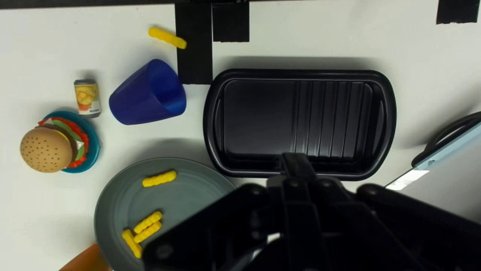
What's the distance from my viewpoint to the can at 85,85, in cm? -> 38.6 centimeters
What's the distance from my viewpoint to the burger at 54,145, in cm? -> 36.8 centimeters
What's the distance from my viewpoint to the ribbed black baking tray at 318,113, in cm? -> 39.6 centimeters
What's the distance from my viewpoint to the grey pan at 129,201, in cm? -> 44.7 centimeters
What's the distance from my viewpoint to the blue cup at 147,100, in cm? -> 33.3 centimeters
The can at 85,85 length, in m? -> 0.054 meters
